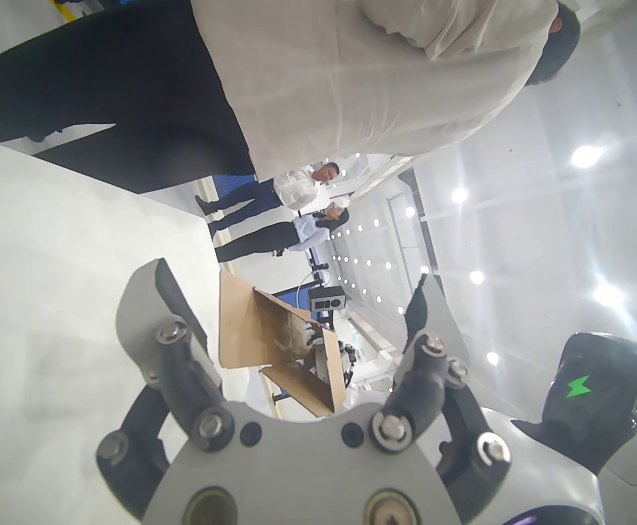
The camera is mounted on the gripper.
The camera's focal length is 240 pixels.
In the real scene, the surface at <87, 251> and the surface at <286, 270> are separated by 292cm, point to point.
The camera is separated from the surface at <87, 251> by 29cm.
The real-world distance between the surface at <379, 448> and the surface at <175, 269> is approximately 55cm.
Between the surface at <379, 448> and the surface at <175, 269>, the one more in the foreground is the surface at <379, 448>.
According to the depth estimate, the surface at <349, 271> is 693cm from the camera.
